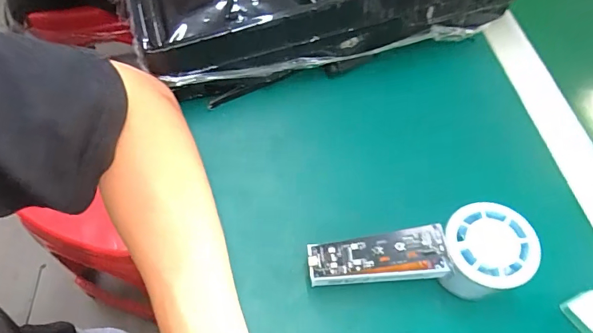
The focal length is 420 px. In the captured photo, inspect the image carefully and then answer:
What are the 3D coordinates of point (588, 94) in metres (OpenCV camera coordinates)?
(1.465, -0.364, 2.223)

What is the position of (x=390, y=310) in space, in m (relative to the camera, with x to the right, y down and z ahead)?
(0.070, 0.108, 0.324)

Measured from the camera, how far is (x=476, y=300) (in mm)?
333

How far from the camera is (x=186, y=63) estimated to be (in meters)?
0.360

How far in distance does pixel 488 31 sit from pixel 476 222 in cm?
25.5

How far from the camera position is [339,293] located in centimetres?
32.2

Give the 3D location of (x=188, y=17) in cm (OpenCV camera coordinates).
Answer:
(-10.5, -14.4, 40.3)

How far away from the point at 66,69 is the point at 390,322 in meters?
0.286

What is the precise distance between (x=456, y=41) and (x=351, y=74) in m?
0.122

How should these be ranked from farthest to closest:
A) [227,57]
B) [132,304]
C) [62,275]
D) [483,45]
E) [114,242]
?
[62,275] > [132,304] > [114,242] > [483,45] > [227,57]

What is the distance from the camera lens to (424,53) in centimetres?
43.5

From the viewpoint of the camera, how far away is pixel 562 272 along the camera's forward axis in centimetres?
35.0

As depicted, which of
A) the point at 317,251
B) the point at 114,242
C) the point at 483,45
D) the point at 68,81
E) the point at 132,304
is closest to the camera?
the point at 68,81

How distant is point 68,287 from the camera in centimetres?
108.0

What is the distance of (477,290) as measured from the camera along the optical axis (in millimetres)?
335

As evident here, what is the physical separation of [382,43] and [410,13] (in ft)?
0.116

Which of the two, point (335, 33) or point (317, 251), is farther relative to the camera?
point (335, 33)

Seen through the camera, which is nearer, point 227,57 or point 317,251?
point 317,251

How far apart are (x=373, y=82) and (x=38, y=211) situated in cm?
52.3

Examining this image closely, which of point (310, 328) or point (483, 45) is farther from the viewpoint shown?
point (483, 45)

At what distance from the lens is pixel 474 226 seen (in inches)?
11.78

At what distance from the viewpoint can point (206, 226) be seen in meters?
0.305

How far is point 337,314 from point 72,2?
2.576 ft
